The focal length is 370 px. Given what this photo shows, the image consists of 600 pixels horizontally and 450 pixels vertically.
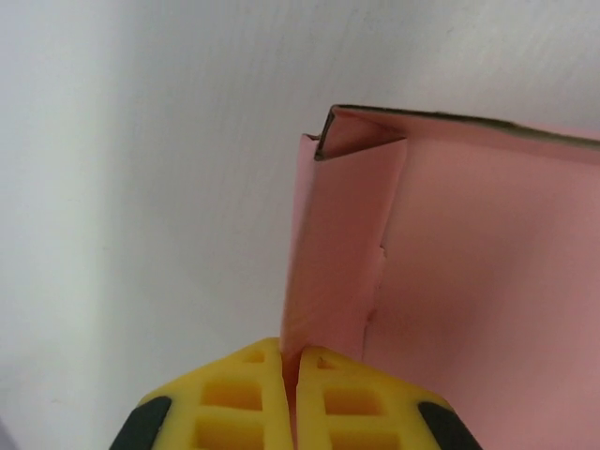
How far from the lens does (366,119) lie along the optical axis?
0.266ft

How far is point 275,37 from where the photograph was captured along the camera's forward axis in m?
0.111

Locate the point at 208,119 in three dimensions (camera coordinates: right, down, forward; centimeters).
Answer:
(-3.3, -3.9, 13.6)

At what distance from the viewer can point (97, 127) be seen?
0.183 metres

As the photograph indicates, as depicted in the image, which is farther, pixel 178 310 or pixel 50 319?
pixel 50 319

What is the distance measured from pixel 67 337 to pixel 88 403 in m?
0.061

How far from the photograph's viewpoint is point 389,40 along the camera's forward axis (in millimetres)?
92

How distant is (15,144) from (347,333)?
267mm

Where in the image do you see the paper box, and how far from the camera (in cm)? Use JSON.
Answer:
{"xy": [469, 253], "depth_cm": 9.0}

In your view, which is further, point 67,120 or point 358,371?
point 67,120

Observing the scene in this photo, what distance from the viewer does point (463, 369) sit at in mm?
98

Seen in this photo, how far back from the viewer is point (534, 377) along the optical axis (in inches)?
3.52

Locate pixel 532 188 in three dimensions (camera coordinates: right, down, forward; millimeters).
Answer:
(52, -8, 80)

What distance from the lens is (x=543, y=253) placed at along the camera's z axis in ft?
0.268

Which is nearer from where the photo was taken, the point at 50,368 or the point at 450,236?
the point at 450,236

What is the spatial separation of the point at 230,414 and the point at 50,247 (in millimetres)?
262

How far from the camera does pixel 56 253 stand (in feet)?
0.845

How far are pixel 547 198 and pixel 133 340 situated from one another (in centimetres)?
22.4
